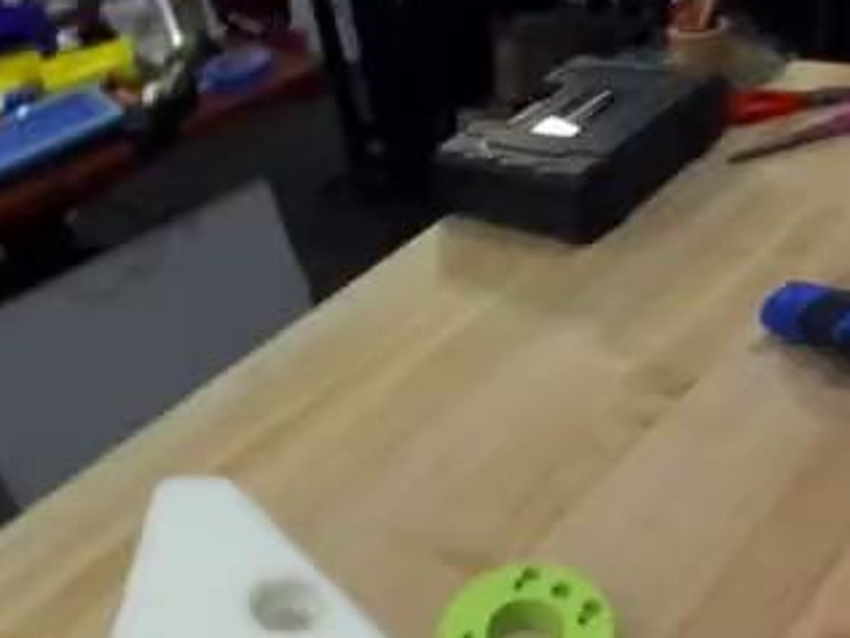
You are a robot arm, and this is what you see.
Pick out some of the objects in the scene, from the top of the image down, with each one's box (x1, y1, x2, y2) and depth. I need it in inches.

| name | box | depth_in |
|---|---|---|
| pen cup | [665, 19, 737, 75] | 37.3 |
| yellow object | [40, 38, 139, 94] | 69.5 |
| black tool case | [434, 59, 729, 244] | 30.7 |

